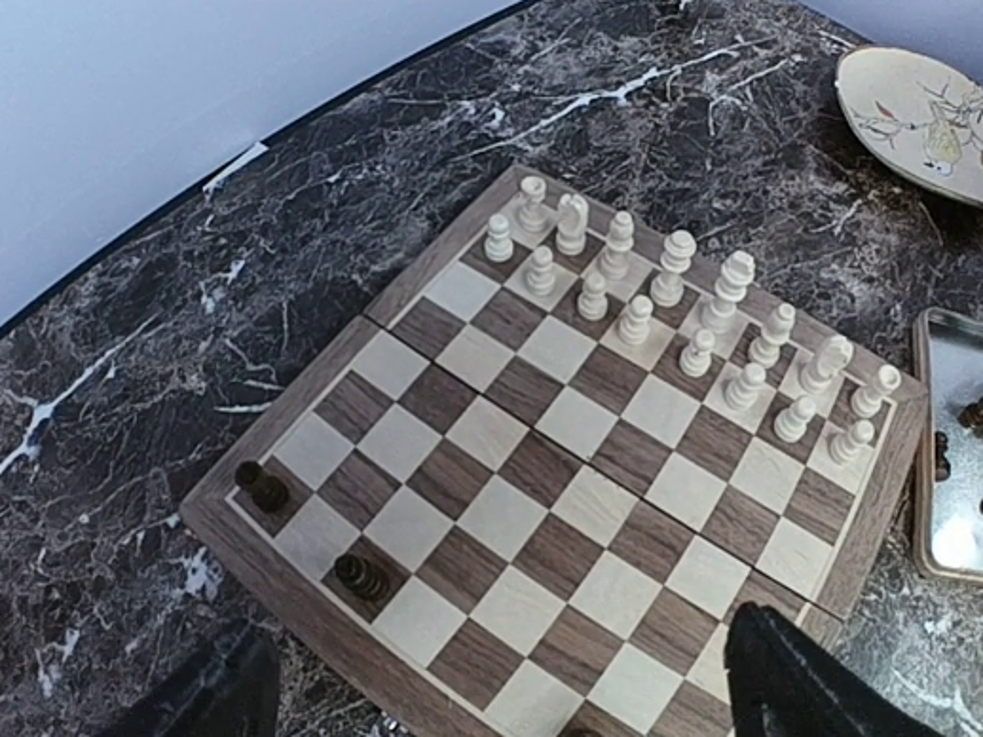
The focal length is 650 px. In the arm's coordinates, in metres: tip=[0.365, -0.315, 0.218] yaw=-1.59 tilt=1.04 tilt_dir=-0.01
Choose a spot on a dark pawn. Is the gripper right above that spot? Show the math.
Dark pawn: at (266, 491)
Where the gripper would land: (511, 693)
Offset right in the picture ≈ -0.110 m
Offset up in the picture ≈ 0.086 m
Picture right, in the arm's axes = (cos(yaw), sin(yaw)) = (cos(-1.59), sin(-1.59)) = (-0.019, -1.000)
Picture up, in the arm's axes = (-sin(yaw), cos(yaw)) = (1.000, -0.019)
Move = offset right × picture right + offset up × picture up = -0.110 × (-0.019, -1.000) + 0.086 × (1.000, -0.019) = (0.088, 0.108) m
Target = tip + move = (0.365, -0.315) + (0.088, 0.108) = (0.453, -0.207) m
Distance to move = √(0.088² + 0.108²) = 0.139 m
Lined up (within 0.02 m)? 0.139 ≥ 0.02, so no
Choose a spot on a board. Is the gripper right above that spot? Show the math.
Board: at (570, 513)
Where the gripper would land: (511, 693)
Offset right in the picture ≈ 0.027 m
Offset up in the picture ≈ 0.080 m
Picture right, in the arm's axes = (cos(yaw), sin(yaw)) = (cos(-1.59), sin(-1.59)) = (-0.019, -1.000)
Picture up, in the arm's axes = (-sin(yaw), cos(yaw)) = (1.000, -0.019)
Move = offset right × picture right + offset up × picture up = 0.027 × (-0.019, -1.000) + 0.080 × (1.000, -0.019) = (0.079, -0.029) m
Target = tip + move = (0.365, -0.315) + (0.079, -0.029) = (0.444, -0.344) m
Distance to move = √(0.079² + (-0.029)²) = 0.084 m
Lined up (within 0.02 m)? 0.084 ≥ 0.02, so no
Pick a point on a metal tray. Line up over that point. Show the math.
Metal tray: at (966, 358)
Where the gripper would land: (511, 693)
Offset right in the picture ≈ 0.294 m
Offset up in the picture ≈ 0.160 m
Picture right, in the arm's axes = (cos(yaw), sin(yaw)) = (cos(-1.59), sin(-1.59)) = (-0.019, -1.000)
Picture up, in the arm's axes = (-sin(yaw), cos(yaw)) = (1.000, -0.019)
Move = offset right × picture right + offset up × picture up = 0.294 × (-0.019, -1.000) + 0.160 × (1.000, -0.019) = (0.154, -0.297) m
Target = tip + move = (0.365, -0.315) + (0.154, -0.297) = (0.519, -0.612) m
Distance to move = √(0.154² + (-0.297)²) = 0.335 m
Lined up before the move (within 0.02 m)? 0.335 ≥ 0.02, so no
